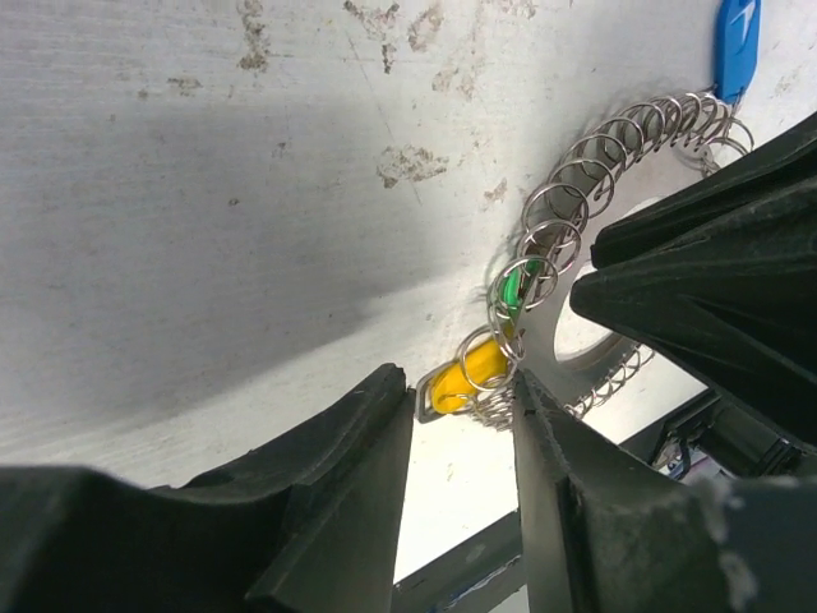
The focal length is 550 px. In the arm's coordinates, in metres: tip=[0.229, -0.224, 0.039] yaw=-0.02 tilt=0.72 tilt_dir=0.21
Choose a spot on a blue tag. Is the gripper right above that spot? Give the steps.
Blue tag: pixel (729, 26)
Spot straight below the gripper: (391, 314)
Gap right in the picture ≈ 0.145 m
Gap up in the picture ≈ 0.059 m
Picture right, in the arm's axes = (cos(yaw), sin(yaw)) = (cos(-0.02), sin(-0.02)) = (1.000, -0.020)
Picture up, in the arm's axes = (-sin(yaw), cos(yaw)) = (0.020, 1.000)
Move = gap right × picture right + gap up × picture up = 0.145 × (1.000, -0.020) + 0.059 × (0.020, 1.000) = (0.146, 0.056) m
Target = tip + move = (0.229, -0.224) + (0.146, 0.056) = (0.375, -0.168) m
Distance to move = √(0.146² + 0.056²) = 0.156 m
Lined up (within 0.02 m)? 0.156 ≥ 0.02, so no
